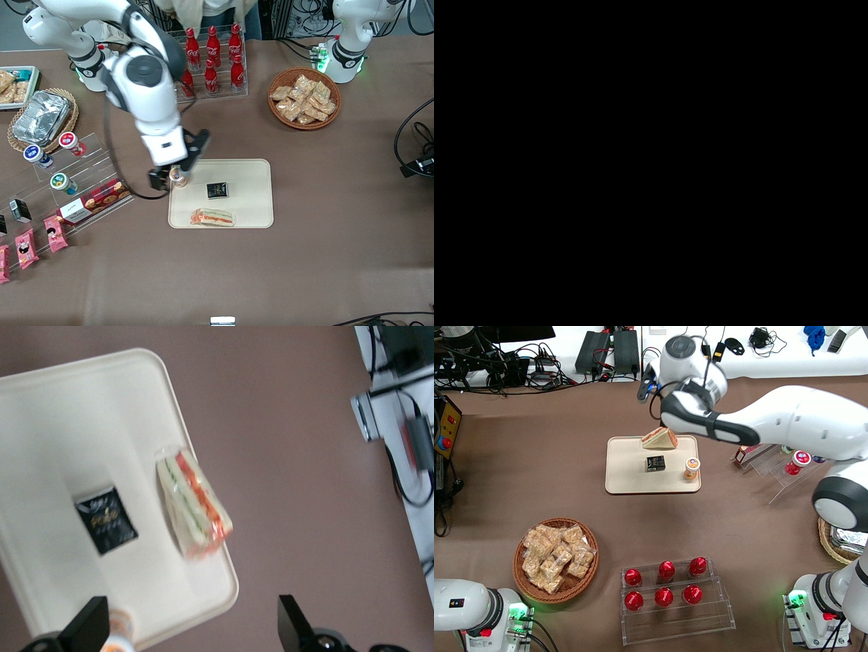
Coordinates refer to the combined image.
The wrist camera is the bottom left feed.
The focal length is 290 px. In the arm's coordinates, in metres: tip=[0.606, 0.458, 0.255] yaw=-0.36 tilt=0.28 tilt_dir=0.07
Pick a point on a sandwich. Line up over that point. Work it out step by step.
Sandwich: pixel (194, 504)
Going straight down, the gripper lands at: (162, 535)
Gap right in the picture ≈ 0.038 m
Gap up in the picture ≈ 0.043 m
Picture right, in the arm's axes = (cos(yaw), sin(yaw)) = (cos(-0.36), sin(-0.36)) = (0.936, -0.352)
Picture up, in the arm's axes = (-sin(yaw), cos(yaw)) = (0.352, 0.936)
Move = gap right × picture right + gap up × picture up = 0.038 × (0.936, -0.352) + 0.043 × (0.352, 0.936) = (0.051, 0.027) m
Goal = tip + move = (0.606, 0.458) + (0.051, 0.027) = (0.657, 0.485) m
Length of the move = √(0.051² + 0.027²) = 0.058 m
Lined up before the move (within 0.02 m)? 0.058 ≥ 0.02, so no
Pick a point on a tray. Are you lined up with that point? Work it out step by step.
Tray: pixel (46, 430)
Going straight down, the gripper lands at: (162, 535)
Gap right in the picture ≈ -0.143 m
Gap up in the picture ≈ 0.142 m
Picture right, in the arm's axes = (cos(yaw), sin(yaw)) = (cos(-0.36), sin(-0.36)) = (0.936, -0.352)
Picture up, in the arm's axes = (-sin(yaw), cos(yaw)) = (0.352, 0.936)
Move = gap right × picture right + gap up × picture up = -0.143 × (0.936, -0.352) + 0.142 × (0.352, 0.936) = (-0.084, 0.183) m
Goal = tip + move = (0.606, 0.458) + (-0.084, 0.183) = (0.522, 0.641) m
Length of the move = √((-0.084)² + 0.183²) = 0.201 m
Lined up (within 0.02 m)? 0.201 ≥ 0.02, so no
